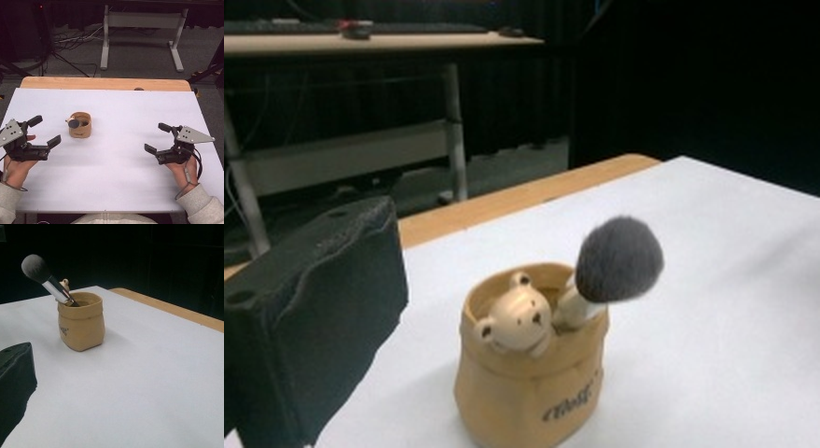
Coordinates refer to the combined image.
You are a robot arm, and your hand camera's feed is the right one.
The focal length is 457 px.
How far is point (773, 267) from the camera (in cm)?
44.3
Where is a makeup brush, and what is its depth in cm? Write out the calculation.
Position in the image: (615, 266)
Edges: (585, 240), (616, 299)
Apparent size = √((616 − 585)² + (299 − 240)²) = 67 px
Physical size ≈ 2.4 cm
Distance = focal length × physical size / apparent size = 457 × 2.4 / 67 = 16.4 cm
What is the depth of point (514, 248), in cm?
44.5
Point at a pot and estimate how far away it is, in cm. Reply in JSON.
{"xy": [527, 388], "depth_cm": 21.9}
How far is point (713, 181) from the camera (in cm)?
64.8
